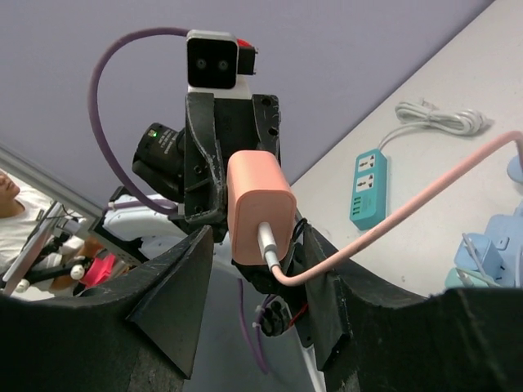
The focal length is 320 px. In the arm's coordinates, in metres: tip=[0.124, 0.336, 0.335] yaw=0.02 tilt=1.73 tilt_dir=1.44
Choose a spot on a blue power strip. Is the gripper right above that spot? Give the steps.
Blue power strip: pixel (369, 185)
Spot straight below the gripper: (256, 234)
Error right in the picture: about -0.016 m (as if seen from straight overhead; perspective puts the point's pixel right of the landing spot)
Error up in the picture: about 0.343 m
Picture right, in the arm's axes = (cos(yaw), sin(yaw)) = (cos(0.02), sin(0.02)) = (1.000, 0.020)
Picture up, in the arm's axes = (-sin(yaw), cos(yaw)) = (-0.020, 1.000)
Move = error right * picture right + error up * picture up = -0.016 * (1.000, 0.020) + 0.343 * (-0.020, 1.000) = (-0.023, 0.343) m
New position = tip + move = (0.124, 0.336) + (-0.023, 0.343) = (0.101, 0.679) m
Distance to move = sqrt((-0.023)^2 + 0.343^2) = 0.344 m
Lined up (within 0.02 m)? 0.344 >= 0.02, so no
